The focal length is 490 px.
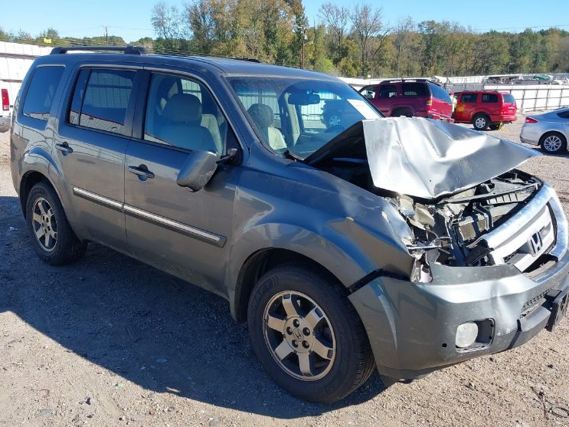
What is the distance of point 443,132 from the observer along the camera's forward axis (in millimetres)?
3575

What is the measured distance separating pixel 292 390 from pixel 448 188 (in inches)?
61.3

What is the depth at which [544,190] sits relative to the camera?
363cm

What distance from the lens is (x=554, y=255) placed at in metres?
3.21

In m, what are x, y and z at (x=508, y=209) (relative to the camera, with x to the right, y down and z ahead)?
(1.53, -0.03, 3.42)

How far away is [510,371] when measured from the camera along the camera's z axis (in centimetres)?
336

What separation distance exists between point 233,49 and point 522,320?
60719 mm

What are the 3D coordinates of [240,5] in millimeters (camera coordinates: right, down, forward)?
(-5536, -26254, 62595)

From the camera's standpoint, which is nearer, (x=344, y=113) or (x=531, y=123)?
(x=344, y=113)

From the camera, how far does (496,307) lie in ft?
8.51

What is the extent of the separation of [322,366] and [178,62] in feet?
7.81

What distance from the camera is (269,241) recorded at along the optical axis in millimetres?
2914

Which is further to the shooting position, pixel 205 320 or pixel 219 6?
pixel 219 6

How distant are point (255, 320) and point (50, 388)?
1.34m

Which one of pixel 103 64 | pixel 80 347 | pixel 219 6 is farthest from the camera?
pixel 219 6

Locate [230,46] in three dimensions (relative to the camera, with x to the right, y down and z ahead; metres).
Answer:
(-6.47, -20.12, 59.56)

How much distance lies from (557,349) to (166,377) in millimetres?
2786

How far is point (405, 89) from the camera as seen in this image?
744 inches

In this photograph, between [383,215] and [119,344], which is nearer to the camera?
[383,215]

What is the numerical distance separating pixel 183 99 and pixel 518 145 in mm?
2555

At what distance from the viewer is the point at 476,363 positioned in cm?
345

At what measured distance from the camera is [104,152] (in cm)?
394

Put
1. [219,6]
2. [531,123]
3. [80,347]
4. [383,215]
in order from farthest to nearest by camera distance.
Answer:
[219,6] → [531,123] → [80,347] → [383,215]
